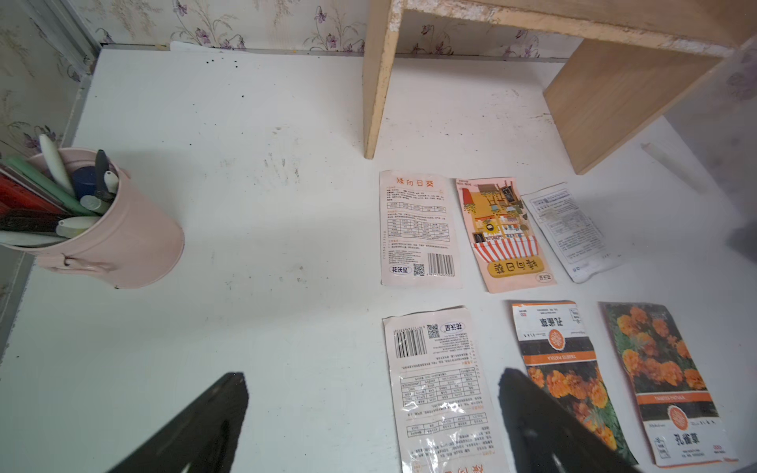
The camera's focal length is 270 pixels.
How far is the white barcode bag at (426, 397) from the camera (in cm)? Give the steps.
Physical span: about 11.4 cm
Endpoints: (393, 402), (487, 388)
Span in the image = sqrt((487 - 393)^2 + (402 - 388)^2) = 95 px
Depth = focal length * physical span / span in the image = 270 * 11.4 / 95 = 32.4 cm
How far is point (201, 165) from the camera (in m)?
0.378
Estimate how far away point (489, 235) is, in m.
0.397
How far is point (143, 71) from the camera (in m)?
0.431
